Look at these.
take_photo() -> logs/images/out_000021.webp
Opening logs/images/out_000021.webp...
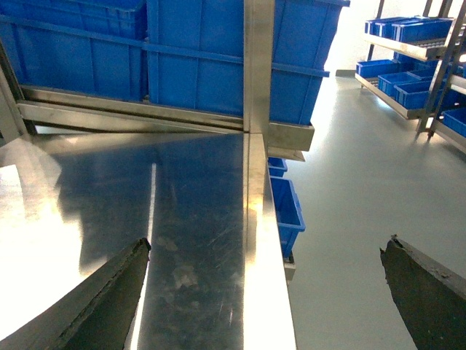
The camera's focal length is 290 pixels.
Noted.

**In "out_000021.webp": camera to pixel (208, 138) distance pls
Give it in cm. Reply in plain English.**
Around 72.4 centimetres.

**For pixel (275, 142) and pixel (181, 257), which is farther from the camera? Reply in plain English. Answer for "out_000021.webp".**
Pixel (275, 142) is the farther one.

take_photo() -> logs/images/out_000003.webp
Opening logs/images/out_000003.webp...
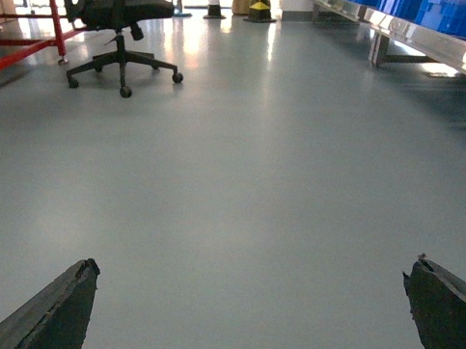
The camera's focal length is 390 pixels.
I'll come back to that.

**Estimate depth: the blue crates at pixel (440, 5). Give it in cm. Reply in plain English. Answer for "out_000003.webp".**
172.2 centimetres, roughly.

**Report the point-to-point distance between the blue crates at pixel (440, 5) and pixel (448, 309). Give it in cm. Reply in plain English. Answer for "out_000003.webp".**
roughly 199.3 centimetres

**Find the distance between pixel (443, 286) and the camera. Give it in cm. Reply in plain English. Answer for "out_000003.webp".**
8.5 centimetres.

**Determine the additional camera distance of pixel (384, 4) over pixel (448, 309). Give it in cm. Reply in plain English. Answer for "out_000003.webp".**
I'd say 215.7 centimetres.

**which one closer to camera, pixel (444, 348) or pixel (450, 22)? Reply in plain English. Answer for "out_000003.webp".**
Pixel (444, 348) is closest.

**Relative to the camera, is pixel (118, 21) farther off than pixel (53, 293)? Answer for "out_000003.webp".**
Yep.

